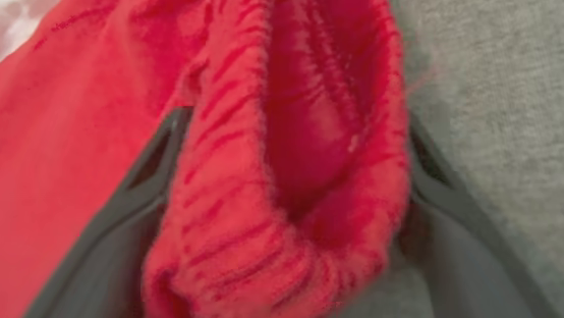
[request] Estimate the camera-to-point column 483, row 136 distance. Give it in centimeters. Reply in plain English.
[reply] I'd say 9.1 cm.
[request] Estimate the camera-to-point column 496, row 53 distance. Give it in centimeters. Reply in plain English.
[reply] I'd say 9.2 cm.
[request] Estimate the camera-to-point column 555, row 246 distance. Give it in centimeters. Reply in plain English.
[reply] I'd say 8.1 cm.
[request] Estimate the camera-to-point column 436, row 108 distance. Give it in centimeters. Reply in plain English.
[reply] I'd say 9.7 cm.
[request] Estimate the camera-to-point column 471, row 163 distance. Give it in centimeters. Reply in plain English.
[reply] I'd say 9.1 cm.
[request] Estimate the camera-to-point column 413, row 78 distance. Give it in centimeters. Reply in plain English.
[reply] I'd say 10.1 cm.
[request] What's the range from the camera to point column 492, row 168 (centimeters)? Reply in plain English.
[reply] 8.9 cm.
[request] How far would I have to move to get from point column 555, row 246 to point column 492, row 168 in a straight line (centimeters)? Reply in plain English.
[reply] Just about 1.6 cm.
